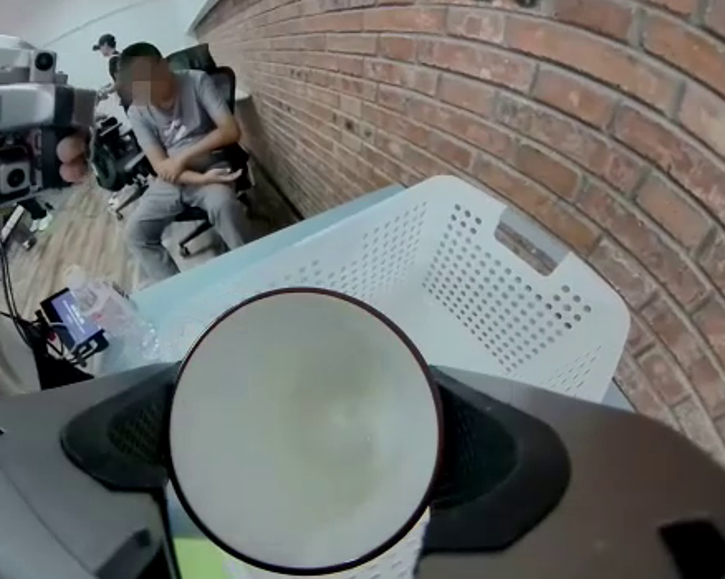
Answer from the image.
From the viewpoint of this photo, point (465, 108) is 38.1 cm away.
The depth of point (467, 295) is 36.5 cm.
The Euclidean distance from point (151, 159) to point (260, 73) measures 76.9 cm.
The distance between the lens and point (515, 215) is 25.3 cm.
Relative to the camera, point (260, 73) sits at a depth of 97.0 cm.
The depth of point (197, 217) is 109.9 cm.
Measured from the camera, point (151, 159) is 78.3 cm away.
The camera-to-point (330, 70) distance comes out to 58.6 cm.
